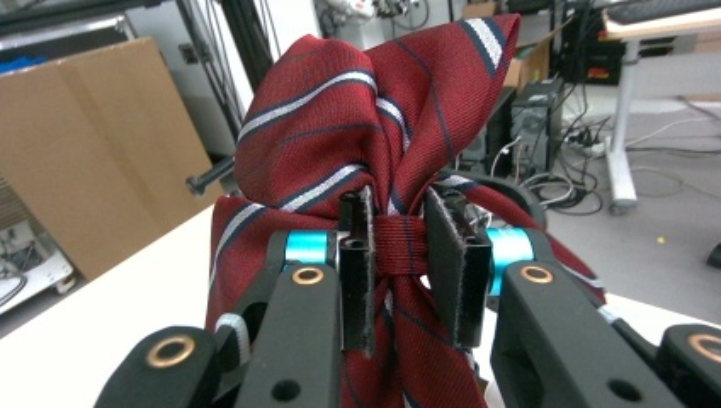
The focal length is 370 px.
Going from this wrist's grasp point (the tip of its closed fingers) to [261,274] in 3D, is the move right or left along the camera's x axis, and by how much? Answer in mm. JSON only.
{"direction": "left", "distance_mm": 29}

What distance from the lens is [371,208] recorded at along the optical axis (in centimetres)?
9.3

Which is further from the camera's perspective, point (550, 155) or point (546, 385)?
point (550, 155)

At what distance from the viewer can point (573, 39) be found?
2.174 m

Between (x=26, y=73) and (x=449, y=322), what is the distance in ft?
5.914

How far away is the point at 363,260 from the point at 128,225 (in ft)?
6.425

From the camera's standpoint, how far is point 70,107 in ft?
4.698

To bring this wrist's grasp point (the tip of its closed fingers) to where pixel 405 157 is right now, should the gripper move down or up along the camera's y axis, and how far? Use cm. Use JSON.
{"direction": "up", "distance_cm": 1.9}

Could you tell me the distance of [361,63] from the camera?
104 mm

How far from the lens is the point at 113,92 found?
151.2 centimetres

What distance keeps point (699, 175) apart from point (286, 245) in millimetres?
1842

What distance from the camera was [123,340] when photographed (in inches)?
15.41

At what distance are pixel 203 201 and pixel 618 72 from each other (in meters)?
2.485

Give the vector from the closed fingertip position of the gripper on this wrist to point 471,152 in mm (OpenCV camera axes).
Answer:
(439, -213, 1374)

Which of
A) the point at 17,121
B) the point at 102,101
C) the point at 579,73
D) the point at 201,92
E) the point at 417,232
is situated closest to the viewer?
the point at 417,232

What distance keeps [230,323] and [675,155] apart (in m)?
1.993

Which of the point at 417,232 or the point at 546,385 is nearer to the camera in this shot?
the point at 546,385

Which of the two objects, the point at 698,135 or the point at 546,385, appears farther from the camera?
the point at 698,135

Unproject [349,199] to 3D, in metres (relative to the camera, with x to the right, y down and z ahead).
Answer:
(-0.003, -0.001, 0.091)

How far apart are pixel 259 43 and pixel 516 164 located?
1.095 m

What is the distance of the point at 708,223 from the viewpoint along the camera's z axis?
1.187m

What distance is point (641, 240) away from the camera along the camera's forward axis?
46.77 inches

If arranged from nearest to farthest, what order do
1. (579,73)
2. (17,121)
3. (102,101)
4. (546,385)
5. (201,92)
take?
(546,385) → (17,121) → (102,101) → (201,92) → (579,73)

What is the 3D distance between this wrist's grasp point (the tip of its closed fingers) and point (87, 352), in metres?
0.435

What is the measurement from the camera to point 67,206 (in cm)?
152.5

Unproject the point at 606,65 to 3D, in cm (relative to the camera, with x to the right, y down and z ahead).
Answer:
(148.0, -83.1, 220.8)

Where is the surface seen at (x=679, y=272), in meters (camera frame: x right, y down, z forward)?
(0.921, 0.201, 1.060)
